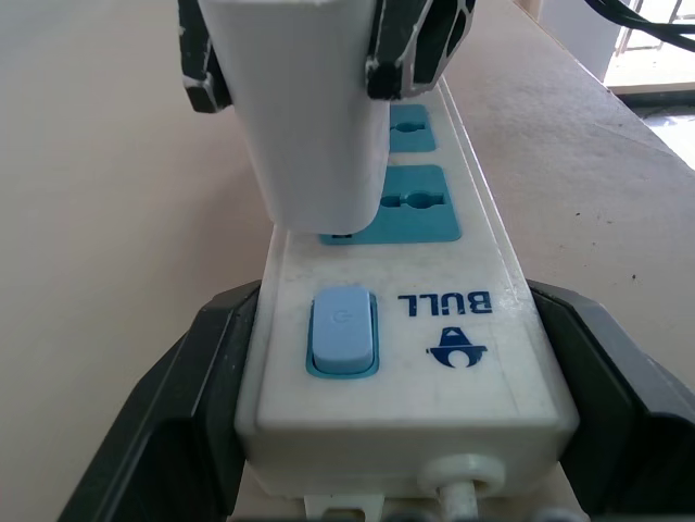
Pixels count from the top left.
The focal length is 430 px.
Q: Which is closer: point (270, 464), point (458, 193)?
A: Point (270, 464)
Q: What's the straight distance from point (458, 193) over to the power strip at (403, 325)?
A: 4.7 cm
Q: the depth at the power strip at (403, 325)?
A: 8.1 cm
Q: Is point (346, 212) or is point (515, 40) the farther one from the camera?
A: Point (515, 40)
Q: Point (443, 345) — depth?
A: 7.8 cm
